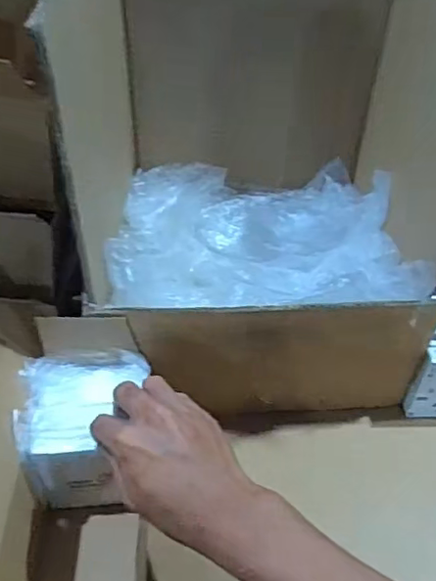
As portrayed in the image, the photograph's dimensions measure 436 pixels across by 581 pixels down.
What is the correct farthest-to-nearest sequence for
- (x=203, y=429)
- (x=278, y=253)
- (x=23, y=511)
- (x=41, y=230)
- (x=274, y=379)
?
(x=278, y=253)
(x=274, y=379)
(x=41, y=230)
(x=23, y=511)
(x=203, y=429)

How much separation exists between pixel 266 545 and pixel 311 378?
9.74 inches

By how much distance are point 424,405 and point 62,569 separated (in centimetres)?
37.0

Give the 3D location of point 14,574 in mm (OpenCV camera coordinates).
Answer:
(-149, 208, 402)

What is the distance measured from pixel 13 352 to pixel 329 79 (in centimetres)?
44.9

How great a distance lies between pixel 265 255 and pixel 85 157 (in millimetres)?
199

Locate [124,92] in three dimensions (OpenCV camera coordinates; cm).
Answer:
(-9.6, -20.1, 62.1)

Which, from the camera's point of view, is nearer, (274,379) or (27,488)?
(27,488)

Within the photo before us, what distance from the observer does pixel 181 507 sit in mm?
345

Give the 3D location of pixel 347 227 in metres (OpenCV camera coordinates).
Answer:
(0.143, -0.068, 0.641)

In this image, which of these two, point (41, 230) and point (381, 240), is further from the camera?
point (381, 240)

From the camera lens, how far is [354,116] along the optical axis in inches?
26.84

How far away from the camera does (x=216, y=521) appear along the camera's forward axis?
1.107ft

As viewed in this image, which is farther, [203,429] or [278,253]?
[278,253]

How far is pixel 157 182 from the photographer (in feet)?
2.22

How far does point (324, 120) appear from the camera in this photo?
690 millimetres

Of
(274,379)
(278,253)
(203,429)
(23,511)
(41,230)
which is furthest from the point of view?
(278,253)

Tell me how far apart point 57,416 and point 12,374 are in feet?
0.16

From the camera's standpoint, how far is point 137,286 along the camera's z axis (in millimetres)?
542

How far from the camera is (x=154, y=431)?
0.36 m

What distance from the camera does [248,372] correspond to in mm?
534

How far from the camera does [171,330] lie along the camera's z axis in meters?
0.49

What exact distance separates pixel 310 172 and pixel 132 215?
0.777 feet
